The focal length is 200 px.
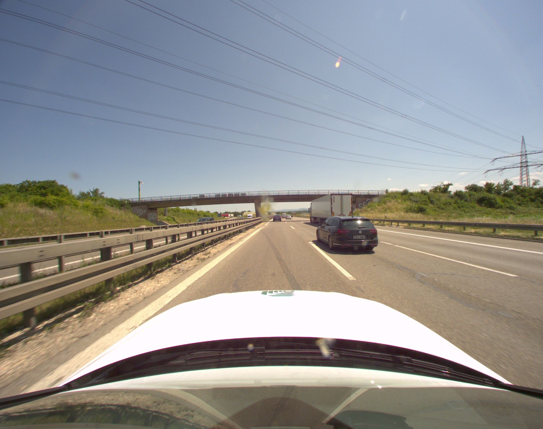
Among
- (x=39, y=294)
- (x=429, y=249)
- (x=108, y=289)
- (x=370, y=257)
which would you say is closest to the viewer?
(x=39, y=294)

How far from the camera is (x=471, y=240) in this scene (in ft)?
35.4

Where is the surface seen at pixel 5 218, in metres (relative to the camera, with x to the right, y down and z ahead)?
(-30.64, 0.63, 23.08)

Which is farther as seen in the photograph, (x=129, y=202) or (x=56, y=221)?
(x=129, y=202)

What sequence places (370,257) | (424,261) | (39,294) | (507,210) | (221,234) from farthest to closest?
1. (507,210)
2. (221,234)
3. (370,257)
4. (424,261)
5. (39,294)

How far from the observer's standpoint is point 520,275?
4850mm

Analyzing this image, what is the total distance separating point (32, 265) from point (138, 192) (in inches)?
2674

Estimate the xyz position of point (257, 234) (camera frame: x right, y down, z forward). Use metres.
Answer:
(-1.47, 1.75, 17.09)

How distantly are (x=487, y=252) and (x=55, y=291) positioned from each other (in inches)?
470

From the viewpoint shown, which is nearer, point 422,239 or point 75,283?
point 75,283

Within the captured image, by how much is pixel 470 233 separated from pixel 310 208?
26303 millimetres

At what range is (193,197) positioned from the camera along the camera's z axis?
53797 millimetres

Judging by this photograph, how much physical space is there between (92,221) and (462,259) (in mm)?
44756

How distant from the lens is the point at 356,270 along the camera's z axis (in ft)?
18.4

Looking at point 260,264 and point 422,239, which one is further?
point 422,239

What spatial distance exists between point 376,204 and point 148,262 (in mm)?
46494

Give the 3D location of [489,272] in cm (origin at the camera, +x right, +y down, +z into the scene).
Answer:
(540, 147, 513)

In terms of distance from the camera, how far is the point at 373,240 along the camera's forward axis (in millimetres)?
6431

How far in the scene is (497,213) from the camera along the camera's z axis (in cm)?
3859

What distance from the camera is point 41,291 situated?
2.64 metres

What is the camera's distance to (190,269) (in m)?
6.19

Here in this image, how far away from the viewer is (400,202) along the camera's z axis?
1571 inches

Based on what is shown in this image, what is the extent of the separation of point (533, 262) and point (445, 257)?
2.06 meters
